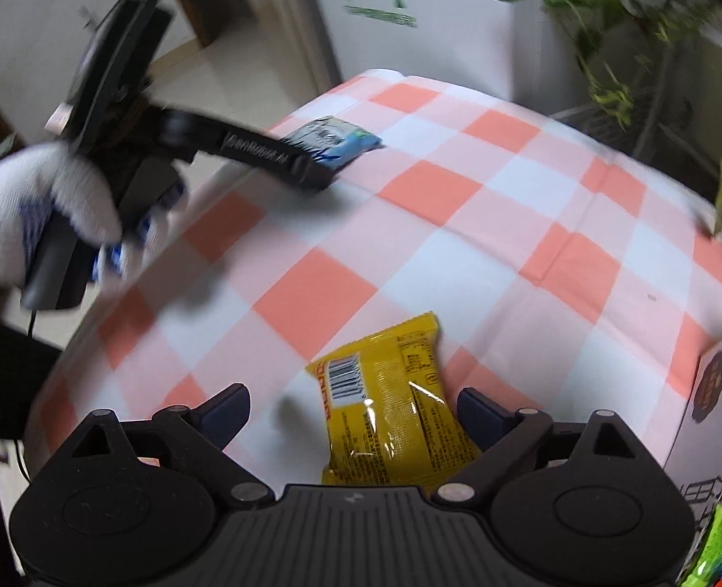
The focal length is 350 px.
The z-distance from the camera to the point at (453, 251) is 19.7 cm.
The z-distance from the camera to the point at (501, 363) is 15.7 cm.
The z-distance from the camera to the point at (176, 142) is 13.8 cm.
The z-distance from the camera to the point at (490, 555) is 3.9 cm.
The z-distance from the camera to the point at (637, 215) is 19.2 cm.
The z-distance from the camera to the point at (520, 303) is 17.2 cm.
